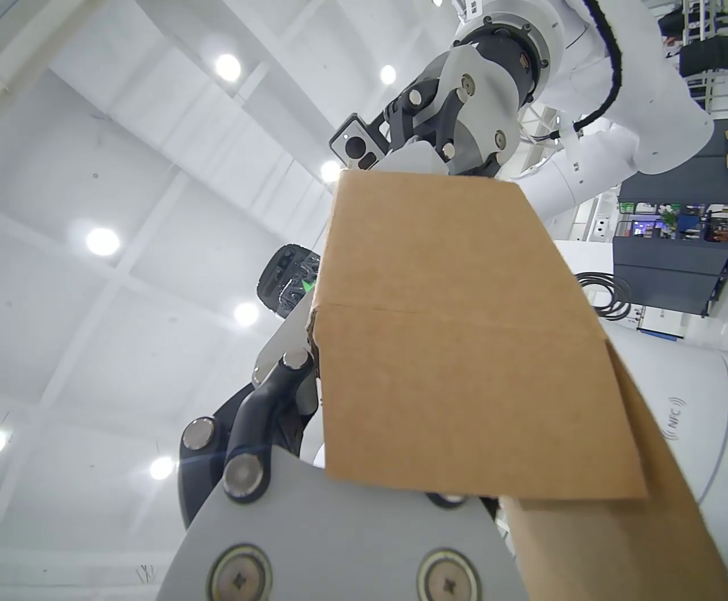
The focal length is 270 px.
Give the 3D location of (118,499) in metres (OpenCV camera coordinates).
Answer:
(-3.026, 2.688, 3.392)

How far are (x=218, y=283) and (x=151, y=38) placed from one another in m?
2.682

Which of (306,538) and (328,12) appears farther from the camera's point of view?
(328,12)

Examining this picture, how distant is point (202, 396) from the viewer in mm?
3543

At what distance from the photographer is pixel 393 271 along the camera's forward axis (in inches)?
3.31

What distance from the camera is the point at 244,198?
130.14 inches

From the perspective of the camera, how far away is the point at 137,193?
2.904 m

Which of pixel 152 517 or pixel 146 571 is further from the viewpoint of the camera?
pixel 146 571

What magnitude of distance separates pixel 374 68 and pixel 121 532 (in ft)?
25.242

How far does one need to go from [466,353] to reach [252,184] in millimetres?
3745

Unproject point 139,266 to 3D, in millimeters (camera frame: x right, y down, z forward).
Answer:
(-2333, -312, 2989)

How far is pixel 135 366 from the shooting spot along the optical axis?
315.0cm

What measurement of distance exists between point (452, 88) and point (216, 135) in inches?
147.57

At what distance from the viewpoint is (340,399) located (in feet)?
0.213

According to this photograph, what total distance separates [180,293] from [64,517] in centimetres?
325.7

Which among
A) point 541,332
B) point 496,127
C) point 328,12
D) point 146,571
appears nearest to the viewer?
point 541,332

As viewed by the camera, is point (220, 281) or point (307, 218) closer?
point (220, 281)

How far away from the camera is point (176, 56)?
273.5 cm

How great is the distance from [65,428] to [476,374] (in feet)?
15.217

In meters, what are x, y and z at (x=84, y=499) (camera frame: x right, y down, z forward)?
(-3.347, 2.597, 3.196)

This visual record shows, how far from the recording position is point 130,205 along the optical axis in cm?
289.9

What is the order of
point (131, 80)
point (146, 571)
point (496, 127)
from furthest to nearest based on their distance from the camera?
point (146, 571) → point (131, 80) → point (496, 127)

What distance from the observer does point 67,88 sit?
2.439 meters
